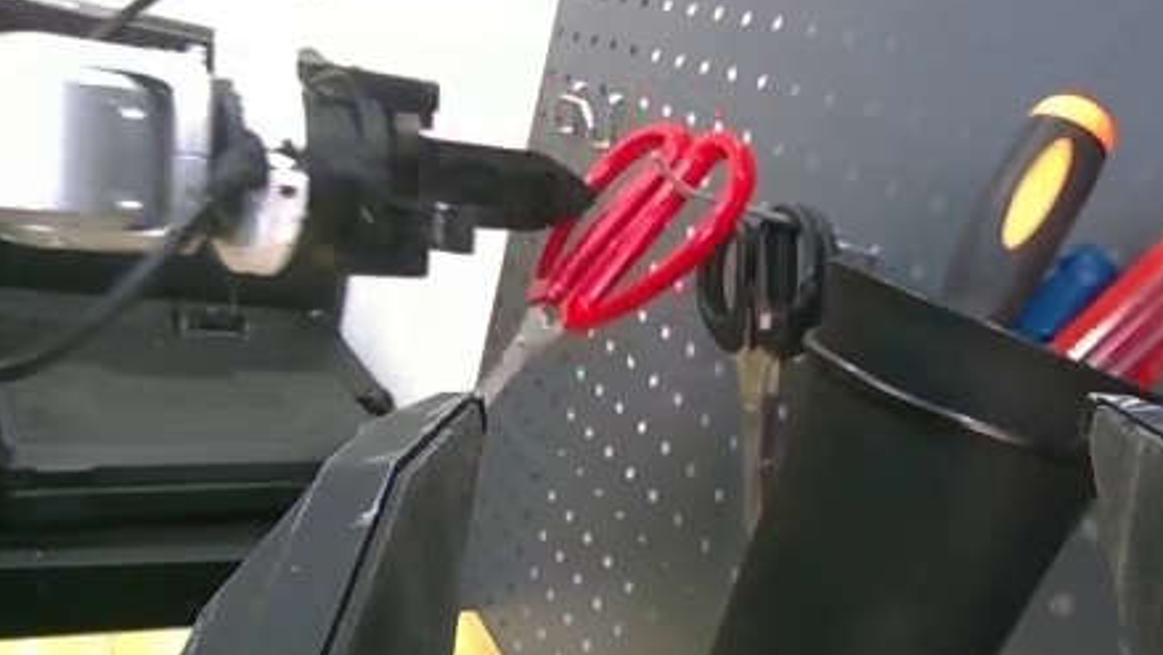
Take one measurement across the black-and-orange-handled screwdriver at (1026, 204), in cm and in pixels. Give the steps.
Real size ≈ 2.3 cm
Endpoints: (988, 183), (1069, 229)
Size in the image = sqrt((1069 - 988)^2 + (229 - 183)^2) = 93 px
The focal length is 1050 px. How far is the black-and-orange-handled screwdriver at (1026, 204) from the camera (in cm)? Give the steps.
Depth = focal length * real size / size in the image = 1050 * 2.3 / 93 = 26.0 cm
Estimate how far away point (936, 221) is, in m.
0.358
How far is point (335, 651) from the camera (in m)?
0.084
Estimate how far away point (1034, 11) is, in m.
0.332
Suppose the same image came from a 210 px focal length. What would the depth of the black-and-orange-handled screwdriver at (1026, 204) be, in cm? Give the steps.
Depth = focal length * real size / size in the image = 210 * 2.3 / 93 = 5.2 cm
